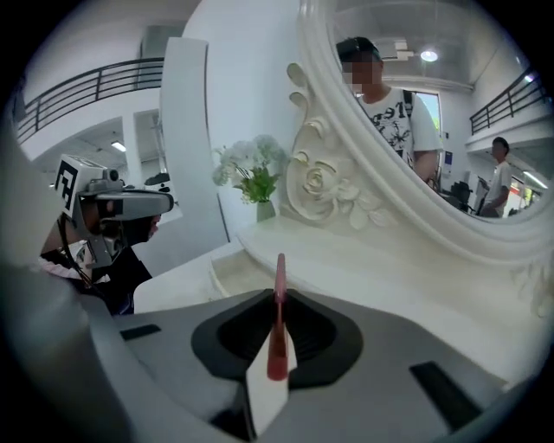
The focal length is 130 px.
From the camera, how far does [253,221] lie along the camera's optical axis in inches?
22.09

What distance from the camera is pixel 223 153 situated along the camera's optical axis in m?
0.231

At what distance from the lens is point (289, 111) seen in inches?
10.03

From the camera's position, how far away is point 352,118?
134 mm

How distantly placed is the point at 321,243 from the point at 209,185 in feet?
2.495

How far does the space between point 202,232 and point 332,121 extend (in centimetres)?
87.8

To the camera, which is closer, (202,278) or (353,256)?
(353,256)

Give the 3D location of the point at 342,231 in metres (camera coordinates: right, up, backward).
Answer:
(0.116, -0.013, -0.225)

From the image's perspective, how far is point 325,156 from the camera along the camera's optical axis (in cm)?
19.8

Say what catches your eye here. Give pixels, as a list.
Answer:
- thin pink makeup stick (279, 322)

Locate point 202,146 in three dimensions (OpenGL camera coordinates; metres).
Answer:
(-0.434, 0.447, -0.626)

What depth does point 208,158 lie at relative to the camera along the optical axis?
0.671m

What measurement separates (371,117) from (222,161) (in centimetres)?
26.1

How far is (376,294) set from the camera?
0.121 meters

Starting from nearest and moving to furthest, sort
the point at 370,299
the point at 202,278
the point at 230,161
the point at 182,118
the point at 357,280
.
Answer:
the point at 370,299 < the point at 357,280 < the point at 230,161 < the point at 202,278 < the point at 182,118

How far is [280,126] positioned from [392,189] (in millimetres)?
297

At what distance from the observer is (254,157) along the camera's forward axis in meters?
0.208

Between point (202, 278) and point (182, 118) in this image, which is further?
point (182, 118)
